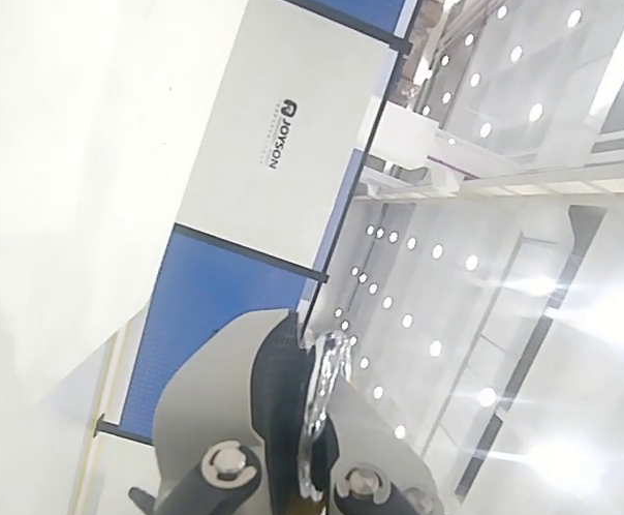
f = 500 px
Estimate how far from the lens the point at (387, 230) is.
Answer: Around 10.7 metres
What is the distance between the camera and the point at (194, 238)?
Answer: Around 3.3 metres
How far is it from the point at (194, 238) over to the point at (387, 230)?
Answer: Around 7.8 metres
Range to the point at (302, 178)?
Answer: Around 3.2 metres
Roughly how much farther back than the point at (106, 218) is the point at (162, 203)?
Answer: Around 0.2 metres
Who's closer to the camera, the point at (253, 120) or the point at (338, 288)?
Answer: The point at (253, 120)
